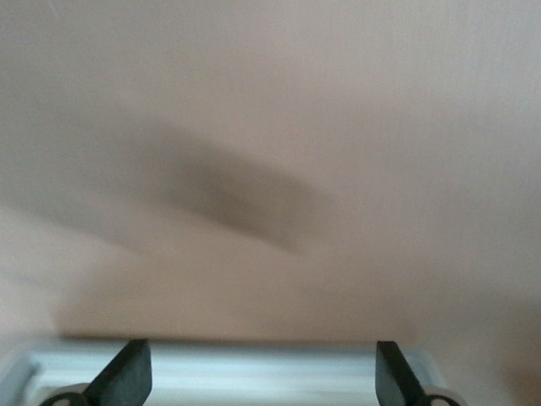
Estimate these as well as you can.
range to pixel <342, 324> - 0.254 m.
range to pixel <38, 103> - 0.191 m.
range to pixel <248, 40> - 0.173 m.
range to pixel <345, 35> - 0.169 m.
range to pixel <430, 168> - 0.197 m.
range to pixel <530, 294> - 0.234 m.
